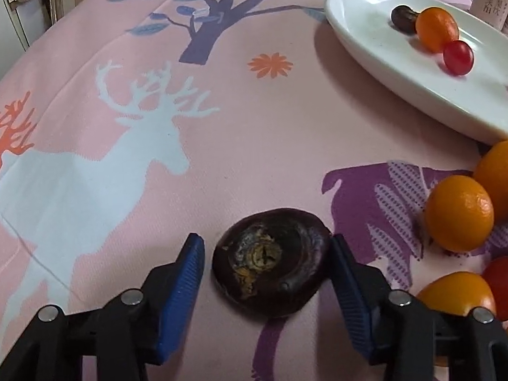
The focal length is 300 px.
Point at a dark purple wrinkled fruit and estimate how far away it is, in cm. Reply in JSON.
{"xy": [271, 266], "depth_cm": 10.1}
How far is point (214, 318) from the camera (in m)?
0.104
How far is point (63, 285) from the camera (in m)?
0.101
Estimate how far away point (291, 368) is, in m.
0.093
